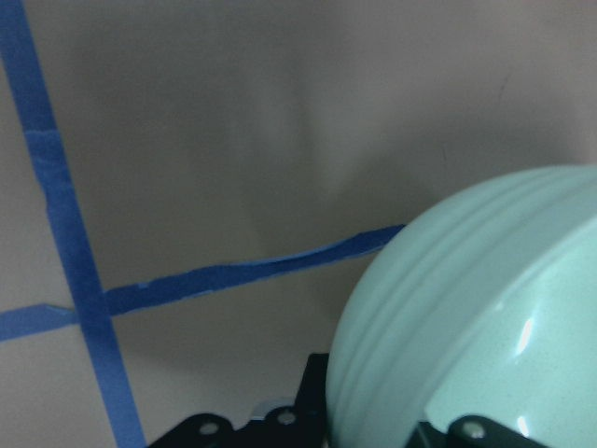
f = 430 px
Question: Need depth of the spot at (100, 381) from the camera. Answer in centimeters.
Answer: Approx. 15.5 cm

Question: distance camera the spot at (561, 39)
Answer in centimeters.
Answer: Approx. 18.0 cm

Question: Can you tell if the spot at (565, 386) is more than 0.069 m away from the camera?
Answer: Yes

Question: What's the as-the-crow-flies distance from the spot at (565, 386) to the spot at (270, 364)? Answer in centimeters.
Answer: Approx. 11.5 cm

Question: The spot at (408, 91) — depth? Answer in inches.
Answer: Approx. 6.5 in

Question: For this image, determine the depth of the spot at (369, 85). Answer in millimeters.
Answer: Approx. 161 mm

